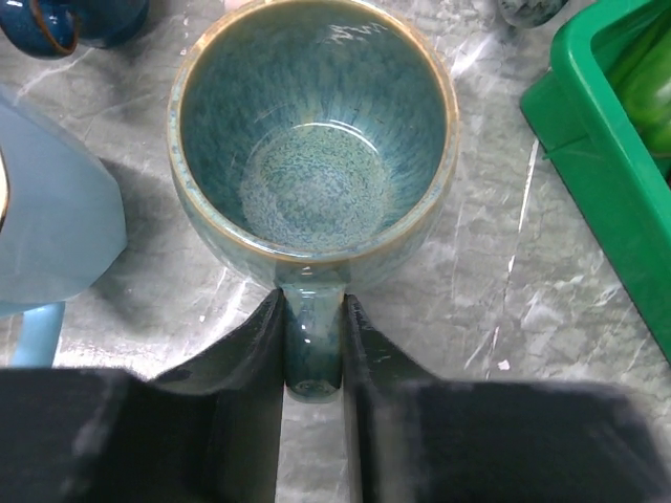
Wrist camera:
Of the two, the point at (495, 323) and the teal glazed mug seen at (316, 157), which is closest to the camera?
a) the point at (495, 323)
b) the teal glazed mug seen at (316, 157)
b) the teal glazed mug seen at (316, 157)
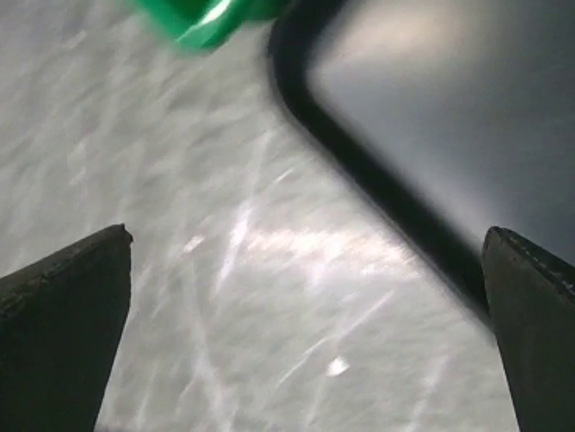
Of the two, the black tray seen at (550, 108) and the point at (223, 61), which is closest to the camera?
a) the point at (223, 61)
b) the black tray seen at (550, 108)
b) the black tray seen at (550, 108)
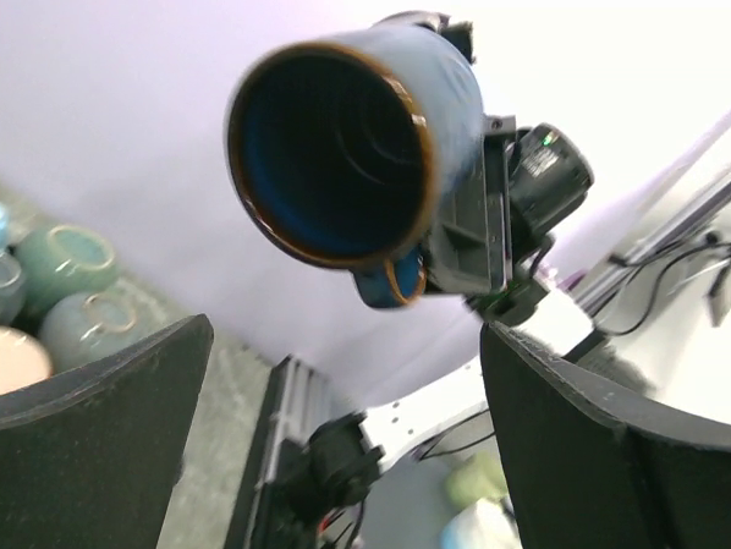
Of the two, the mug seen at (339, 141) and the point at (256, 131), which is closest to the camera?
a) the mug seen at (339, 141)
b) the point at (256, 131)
b) the point at (256, 131)
